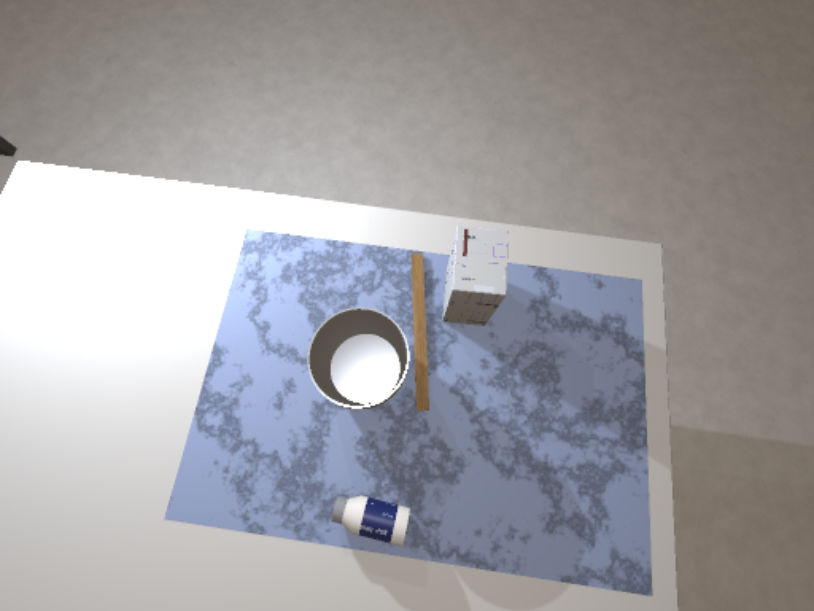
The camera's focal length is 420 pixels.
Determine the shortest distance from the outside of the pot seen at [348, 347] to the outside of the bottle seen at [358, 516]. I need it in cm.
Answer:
10.8 centimetres
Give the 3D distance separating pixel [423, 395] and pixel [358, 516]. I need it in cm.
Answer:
17.2 centimetres
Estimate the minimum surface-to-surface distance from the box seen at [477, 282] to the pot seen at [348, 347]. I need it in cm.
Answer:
7.0 centimetres
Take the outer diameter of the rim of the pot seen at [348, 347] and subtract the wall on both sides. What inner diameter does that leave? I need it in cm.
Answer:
11.9 centimetres
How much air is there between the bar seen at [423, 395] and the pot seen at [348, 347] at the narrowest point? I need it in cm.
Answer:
1.8 centimetres
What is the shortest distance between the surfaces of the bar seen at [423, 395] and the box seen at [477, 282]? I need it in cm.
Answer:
2.5 centimetres
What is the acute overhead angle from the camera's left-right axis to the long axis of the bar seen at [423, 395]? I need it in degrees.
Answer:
88°
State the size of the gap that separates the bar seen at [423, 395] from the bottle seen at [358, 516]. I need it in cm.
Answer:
12.0 centimetres
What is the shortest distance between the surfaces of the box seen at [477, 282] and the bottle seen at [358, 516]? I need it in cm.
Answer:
25.4 centimetres
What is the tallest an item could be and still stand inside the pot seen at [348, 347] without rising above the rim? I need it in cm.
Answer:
9.0 centimetres
